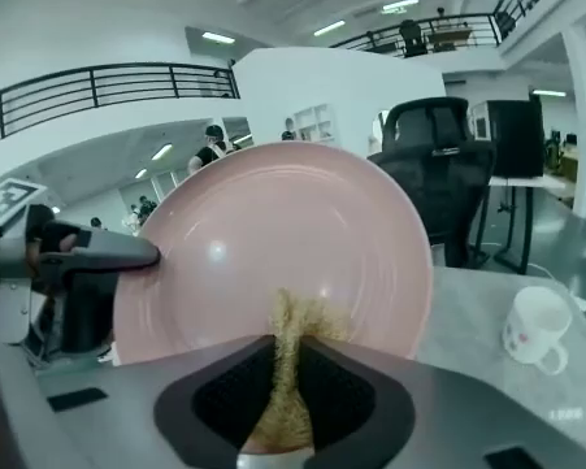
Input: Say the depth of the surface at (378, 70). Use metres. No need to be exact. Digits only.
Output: 2.39
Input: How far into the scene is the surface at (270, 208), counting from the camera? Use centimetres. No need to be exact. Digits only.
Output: 17
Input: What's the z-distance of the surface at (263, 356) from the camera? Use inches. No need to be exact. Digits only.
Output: 3
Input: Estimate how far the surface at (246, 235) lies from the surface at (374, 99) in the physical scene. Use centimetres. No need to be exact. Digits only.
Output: 352
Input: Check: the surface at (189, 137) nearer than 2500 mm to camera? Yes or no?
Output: No.
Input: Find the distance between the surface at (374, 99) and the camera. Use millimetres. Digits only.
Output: 2626
